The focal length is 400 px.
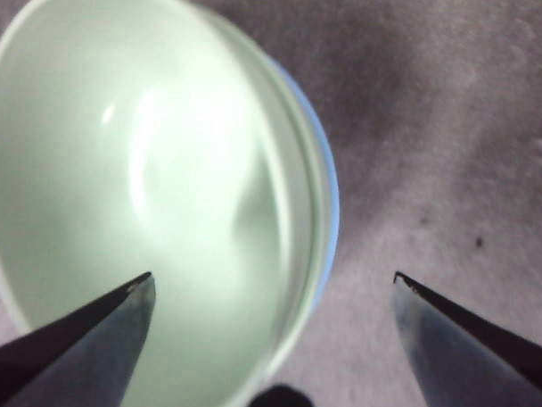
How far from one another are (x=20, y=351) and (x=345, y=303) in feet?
0.47

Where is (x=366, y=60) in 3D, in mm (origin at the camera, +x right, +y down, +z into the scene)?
(44, -65, 184)

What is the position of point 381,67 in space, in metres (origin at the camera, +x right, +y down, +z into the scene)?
(0.050, -0.062, 0.182)

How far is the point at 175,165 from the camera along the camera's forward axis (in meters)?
0.20

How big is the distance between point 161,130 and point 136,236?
5.3cm

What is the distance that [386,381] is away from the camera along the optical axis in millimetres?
193

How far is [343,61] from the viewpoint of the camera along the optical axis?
18.7 centimetres

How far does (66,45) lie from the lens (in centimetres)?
15.8

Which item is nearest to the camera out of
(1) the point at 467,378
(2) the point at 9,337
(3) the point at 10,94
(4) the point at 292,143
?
(1) the point at 467,378

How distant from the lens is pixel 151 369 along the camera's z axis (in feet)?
0.52

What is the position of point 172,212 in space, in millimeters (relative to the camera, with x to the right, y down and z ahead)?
(-49, 5, 199)

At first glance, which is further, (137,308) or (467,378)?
(137,308)

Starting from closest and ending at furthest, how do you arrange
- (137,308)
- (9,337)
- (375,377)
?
(137,308) → (375,377) → (9,337)

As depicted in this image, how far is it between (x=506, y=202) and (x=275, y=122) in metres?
0.11

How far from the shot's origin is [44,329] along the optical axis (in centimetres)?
9.1

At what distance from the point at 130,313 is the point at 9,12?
0.733 feet

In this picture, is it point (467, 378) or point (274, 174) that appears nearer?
point (467, 378)

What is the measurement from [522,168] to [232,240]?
13.0 cm

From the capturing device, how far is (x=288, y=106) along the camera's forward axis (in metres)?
0.14

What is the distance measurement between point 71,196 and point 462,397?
16.8cm

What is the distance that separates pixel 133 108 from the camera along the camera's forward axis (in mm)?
187

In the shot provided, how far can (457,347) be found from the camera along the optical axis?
95 mm

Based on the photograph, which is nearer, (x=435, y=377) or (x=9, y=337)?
(x=435, y=377)
